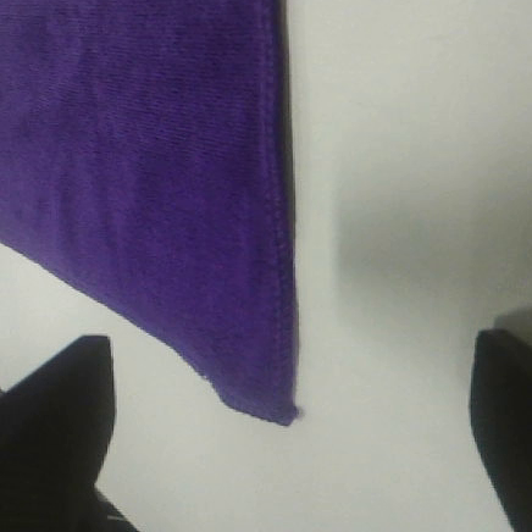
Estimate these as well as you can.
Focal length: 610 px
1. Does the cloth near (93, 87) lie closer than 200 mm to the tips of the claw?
Yes.
